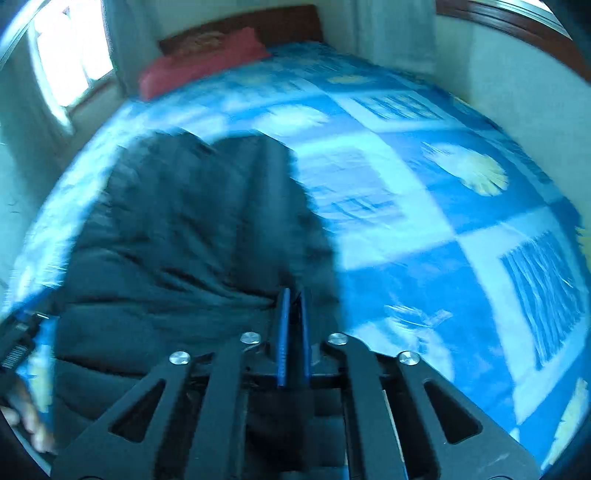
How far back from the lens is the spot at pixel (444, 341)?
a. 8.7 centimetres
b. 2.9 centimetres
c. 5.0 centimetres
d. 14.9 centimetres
d. 14.9 centimetres
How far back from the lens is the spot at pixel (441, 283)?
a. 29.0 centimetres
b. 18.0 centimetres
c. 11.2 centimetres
b. 18.0 centimetres
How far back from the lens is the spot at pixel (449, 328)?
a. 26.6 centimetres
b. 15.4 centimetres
b. 15.4 centimetres
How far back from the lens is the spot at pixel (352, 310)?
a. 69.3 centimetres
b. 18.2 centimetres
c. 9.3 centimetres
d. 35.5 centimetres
b. 18.2 centimetres
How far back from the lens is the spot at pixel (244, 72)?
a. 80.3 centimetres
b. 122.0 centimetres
a. 80.3 centimetres
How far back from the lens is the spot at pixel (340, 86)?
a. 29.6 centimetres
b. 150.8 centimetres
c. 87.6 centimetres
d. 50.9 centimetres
d. 50.9 centimetres
